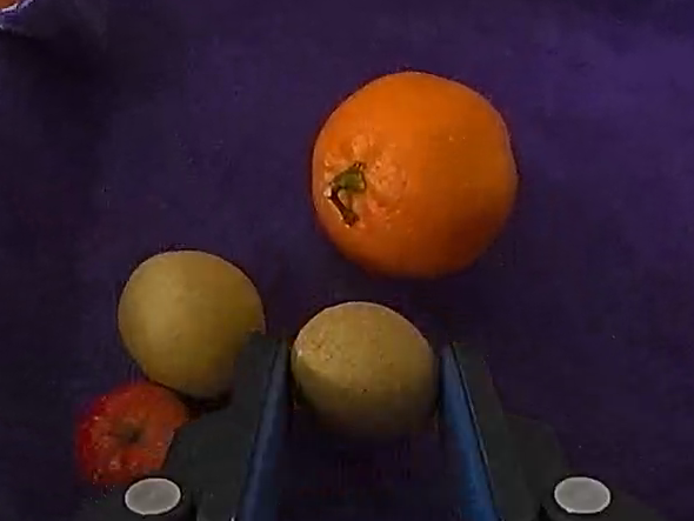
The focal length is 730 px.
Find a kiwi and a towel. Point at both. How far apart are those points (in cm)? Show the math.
Kiwi: pixel (364, 368), depth ≈ 10.9 cm
Towel: pixel (611, 66), depth ≈ 22.3 cm
Difference across the image ≈ 10.3 cm
Depth difference = 22.3 - 10.9 = 11.4 cm
Total distance = √(difference across the image² + depth difference²) = √(10.3² + 11.4²) = 15.4 cm
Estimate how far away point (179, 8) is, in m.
0.191
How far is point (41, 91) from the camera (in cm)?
14.5
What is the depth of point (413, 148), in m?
0.135
